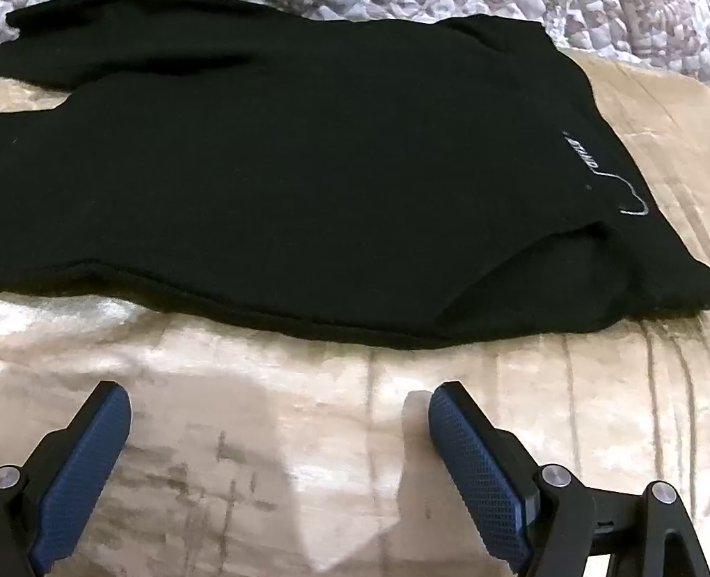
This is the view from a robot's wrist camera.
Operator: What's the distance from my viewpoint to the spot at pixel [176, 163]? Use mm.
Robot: approx. 181 millimetres
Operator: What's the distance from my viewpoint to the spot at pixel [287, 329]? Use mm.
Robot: approx. 131 millimetres
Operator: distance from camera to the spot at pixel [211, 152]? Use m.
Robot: approx. 0.187 metres
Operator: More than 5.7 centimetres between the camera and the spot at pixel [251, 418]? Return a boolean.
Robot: true
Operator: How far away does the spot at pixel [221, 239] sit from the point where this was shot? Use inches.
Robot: approx. 5.8 inches
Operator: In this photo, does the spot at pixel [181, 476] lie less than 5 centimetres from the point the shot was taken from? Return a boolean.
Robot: false
